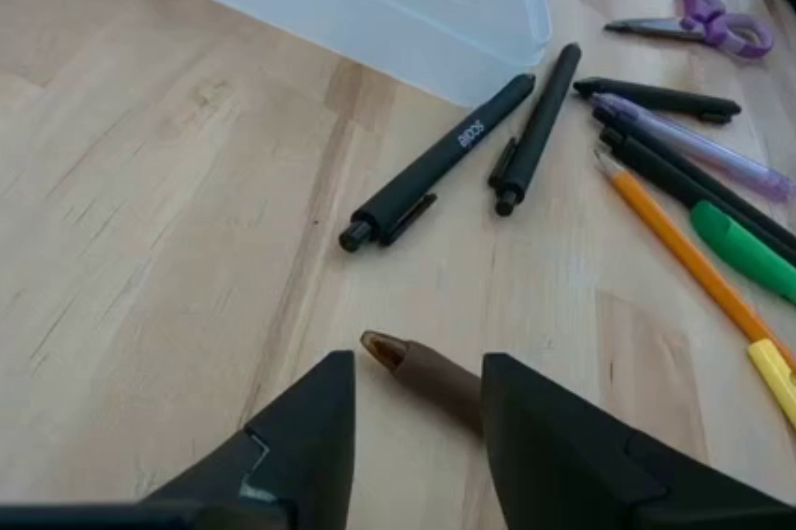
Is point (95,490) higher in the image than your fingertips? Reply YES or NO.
NO.
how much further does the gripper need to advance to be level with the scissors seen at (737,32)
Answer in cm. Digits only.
34.8
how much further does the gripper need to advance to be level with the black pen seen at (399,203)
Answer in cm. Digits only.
7.3
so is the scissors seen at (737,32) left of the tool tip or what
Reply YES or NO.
NO.
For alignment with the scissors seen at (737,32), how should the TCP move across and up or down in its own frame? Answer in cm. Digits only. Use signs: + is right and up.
24.4, 7.0
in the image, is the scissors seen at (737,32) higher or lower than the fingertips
Higher.
